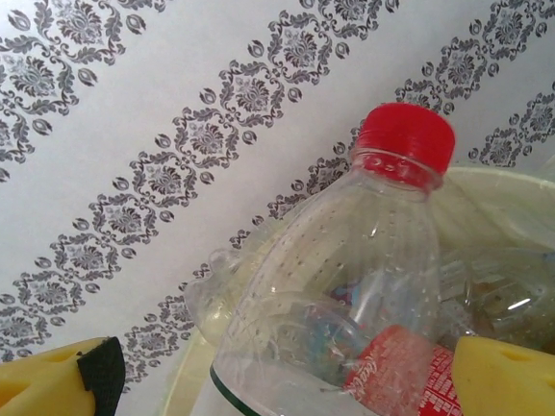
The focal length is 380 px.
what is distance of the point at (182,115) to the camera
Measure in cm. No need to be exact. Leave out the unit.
35
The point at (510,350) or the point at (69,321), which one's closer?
point at (510,350)
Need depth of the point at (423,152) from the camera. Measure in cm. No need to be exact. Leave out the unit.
16
